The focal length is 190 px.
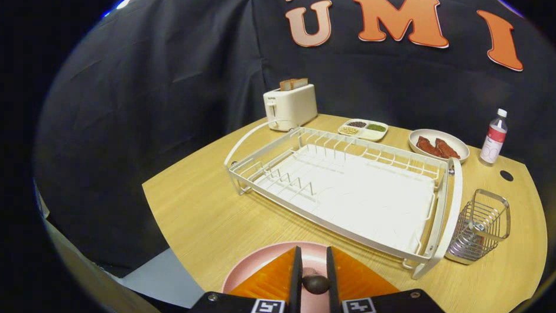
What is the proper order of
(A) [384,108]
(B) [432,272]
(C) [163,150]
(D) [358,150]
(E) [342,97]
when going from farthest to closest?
(C) [163,150] > (E) [342,97] > (A) [384,108] > (D) [358,150] > (B) [432,272]

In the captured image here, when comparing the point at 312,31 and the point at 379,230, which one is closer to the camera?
the point at 379,230

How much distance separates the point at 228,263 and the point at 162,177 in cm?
45.4

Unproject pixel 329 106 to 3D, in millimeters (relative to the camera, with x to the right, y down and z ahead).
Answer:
(238, -276, 868)

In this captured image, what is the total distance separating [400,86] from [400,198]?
527 mm

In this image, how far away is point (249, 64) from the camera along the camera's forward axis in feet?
3.204

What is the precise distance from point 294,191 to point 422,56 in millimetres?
659

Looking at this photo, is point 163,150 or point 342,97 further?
point 163,150

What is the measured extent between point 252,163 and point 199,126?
0.653 meters

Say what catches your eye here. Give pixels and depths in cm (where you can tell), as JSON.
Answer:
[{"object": "spoon", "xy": [316, 283]}, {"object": "plate", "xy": [259, 263]}, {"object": "bench", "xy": [206, 216], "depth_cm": 36.4}, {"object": "clear bottle", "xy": [494, 137]}, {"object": "dish rack", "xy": [342, 186], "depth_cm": 36.1}, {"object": "oval white dish", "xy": [438, 145], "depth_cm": 41.0}]

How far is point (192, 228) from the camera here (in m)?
0.338

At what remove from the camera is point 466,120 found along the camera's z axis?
41.7 centimetres

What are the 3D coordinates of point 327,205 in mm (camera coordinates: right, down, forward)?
(86, 100, 327)

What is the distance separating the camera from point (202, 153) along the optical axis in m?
0.654

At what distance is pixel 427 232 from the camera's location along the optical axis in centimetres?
21.5

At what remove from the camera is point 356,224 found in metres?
0.272

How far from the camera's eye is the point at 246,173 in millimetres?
465

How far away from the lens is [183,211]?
392 mm
